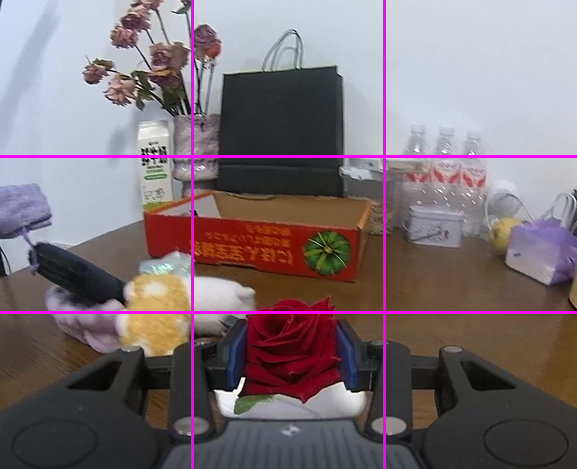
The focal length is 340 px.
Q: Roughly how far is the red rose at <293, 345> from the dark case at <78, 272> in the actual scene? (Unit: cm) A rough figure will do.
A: Roughly 20cm in a straight line.
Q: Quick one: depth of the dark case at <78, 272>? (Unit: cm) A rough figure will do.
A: Around 23cm.
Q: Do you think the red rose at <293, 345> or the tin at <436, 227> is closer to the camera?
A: The red rose is closer.
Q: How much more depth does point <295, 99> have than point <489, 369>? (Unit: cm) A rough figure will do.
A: Roughly 54cm farther from the camera.
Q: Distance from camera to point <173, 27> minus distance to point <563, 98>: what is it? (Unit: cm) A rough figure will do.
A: Point <173, 27> is farther by 23cm.
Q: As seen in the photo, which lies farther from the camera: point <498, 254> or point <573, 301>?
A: Point <498, 254>, by depth.
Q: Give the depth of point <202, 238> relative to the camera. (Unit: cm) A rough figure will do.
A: Roughly 46cm.
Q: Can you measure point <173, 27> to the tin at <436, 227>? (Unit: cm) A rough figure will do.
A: 83cm
